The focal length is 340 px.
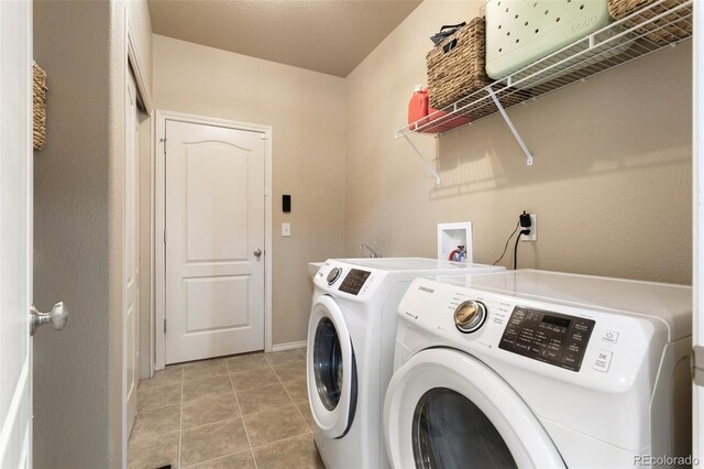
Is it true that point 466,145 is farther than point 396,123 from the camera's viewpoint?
No

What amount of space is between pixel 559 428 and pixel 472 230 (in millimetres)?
1324

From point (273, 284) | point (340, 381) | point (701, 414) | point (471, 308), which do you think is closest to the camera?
point (701, 414)

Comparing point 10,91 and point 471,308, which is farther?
point 471,308

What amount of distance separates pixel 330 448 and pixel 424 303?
87 cm

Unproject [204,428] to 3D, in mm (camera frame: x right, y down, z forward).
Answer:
(-805, 1057, 1839)

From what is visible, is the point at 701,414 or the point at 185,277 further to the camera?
the point at 185,277

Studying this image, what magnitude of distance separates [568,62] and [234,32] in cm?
230

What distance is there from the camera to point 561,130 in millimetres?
1379

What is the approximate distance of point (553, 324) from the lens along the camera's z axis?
623mm

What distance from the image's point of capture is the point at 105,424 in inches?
47.1

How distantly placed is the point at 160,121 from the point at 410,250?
2122 mm

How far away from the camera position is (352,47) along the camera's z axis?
108 inches

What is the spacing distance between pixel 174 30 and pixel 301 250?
6.44ft

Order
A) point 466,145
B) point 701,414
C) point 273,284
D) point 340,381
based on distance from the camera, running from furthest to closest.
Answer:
point 273,284, point 466,145, point 340,381, point 701,414

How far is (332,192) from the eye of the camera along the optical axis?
321cm

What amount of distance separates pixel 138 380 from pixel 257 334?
3.02 ft

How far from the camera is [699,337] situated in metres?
0.42

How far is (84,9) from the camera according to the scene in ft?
3.76

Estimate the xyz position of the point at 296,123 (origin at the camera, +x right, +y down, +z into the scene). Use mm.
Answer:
(-504, -1003, 3066)

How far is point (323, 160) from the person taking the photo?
3.18m

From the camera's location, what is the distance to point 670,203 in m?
1.07

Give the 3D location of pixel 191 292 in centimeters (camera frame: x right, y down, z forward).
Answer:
(-129, 47, 272)
